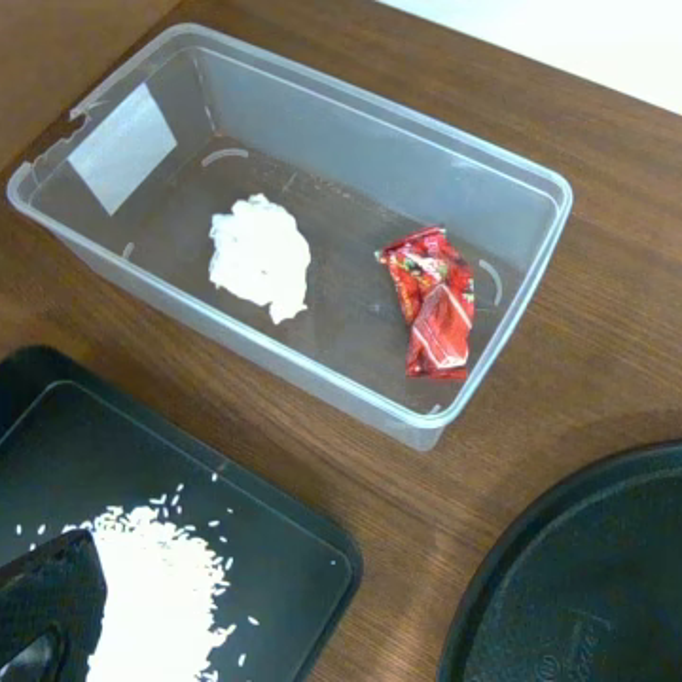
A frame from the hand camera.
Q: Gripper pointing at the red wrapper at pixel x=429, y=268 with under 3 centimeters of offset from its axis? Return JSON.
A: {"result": false}
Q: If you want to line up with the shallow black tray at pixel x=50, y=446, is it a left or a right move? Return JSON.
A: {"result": "left"}
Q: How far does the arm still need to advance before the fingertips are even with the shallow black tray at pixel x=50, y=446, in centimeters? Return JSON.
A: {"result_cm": 25.9}
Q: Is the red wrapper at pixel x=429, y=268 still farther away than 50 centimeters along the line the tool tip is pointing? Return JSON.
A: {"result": false}
